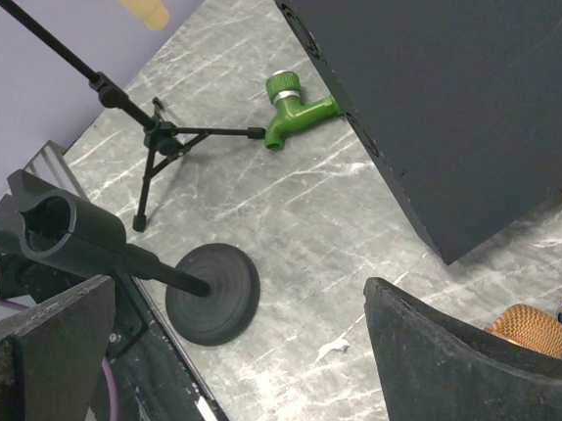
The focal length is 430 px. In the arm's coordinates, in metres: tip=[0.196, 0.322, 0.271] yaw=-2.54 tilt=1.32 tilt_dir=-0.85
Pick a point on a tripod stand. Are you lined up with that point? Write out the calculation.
Tripod stand: at (163, 143)
Where the gripper would land if lowered vertically: (382, 365)
Offset right in the image ≈ -0.204 m
Offset up in the image ≈ 0.249 m
Image right, in the arm's axes = (cos(yaw), sin(yaw)) = (cos(-2.54), sin(-2.54)) = (-0.824, -0.566)
Image up, in the arm's axes = (-sin(yaw), cos(yaw)) = (0.566, -0.824)
Move = offset right · image right + offset up · image up = -0.204 · (-0.824, -0.566) + 0.249 · (0.566, -0.824) = (0.309, -0.090) m
Target = tip + move = (0.196, 0.322) + (0.309, -0.090) = (0.505, 0.232) m
Distance to move = √(0.309² + (-0.090)²) = 0.322 m
Lined up (within 0.02 m)? 0.322 ≥ 0.02, so no
